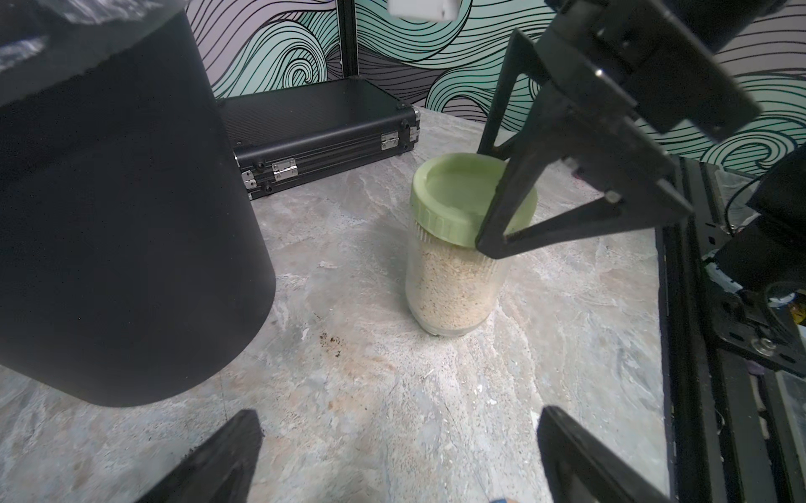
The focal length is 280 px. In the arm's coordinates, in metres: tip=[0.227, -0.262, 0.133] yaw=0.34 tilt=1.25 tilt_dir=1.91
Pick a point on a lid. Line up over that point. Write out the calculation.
Lid: at (454, 182)
Spot straight below the gripper: (394, 486)
Error right in the image ≈ 0.040 m
Error up in the image ≈ 0.146 m
Image right, in the arm's axes = (cos(yaw), sin(yaw)) = (cos(0.34), sin(0.34)) = (0.943, 0.333)
Image up, in the arm's axes = (-sin(yaw), cos(yaw)) = (-0.333, 0.943)
Move = error right × image right + error up × image up = 0.040 × (0.943, 0.333) + 0.146 × (-0.333, 0.943) = (-0.011, 0.151) m
New position = tip + move = (0.227, -0.262) + (-0.011, 0.151) = (0.216, -0.111) m
Length of the move = √((-0.011)² + 0.151²) = 0.151 m
Lined up before moving (within 0.02 m)? 0.151 ≥ 0.02, so no
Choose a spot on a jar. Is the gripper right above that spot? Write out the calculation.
Jar: at (454, 278)
Spot straight below the gripper: (394, 486)
Error right in the image ≈ 0.039 m
Error up in the image ≈ 0.096 m
Image right, in the arm's axes = (cos(yaw), sin(yaw)) = (cos(0.34), sin(0.34)) = (0.943, 0.333)
Image up, in the arm's axes = (-sin(yaw), cos(yaw)) = (-0.333, 0.943)
Move = error right × image right + error up × image up = 0.039 × (0.943, 0.333) + 0.096 × (-0.333, 0.943) = (0.005, 0.104) m
New position = tip + move = (0.227, -0.262) + (0.005, 0.104) = (0.232, -0.158) m
Length of the move = √(0.005² + 0.104²) = 0.104 m
Lined up (within 0.02 m)? 0.104 ≥ 0.02, so no
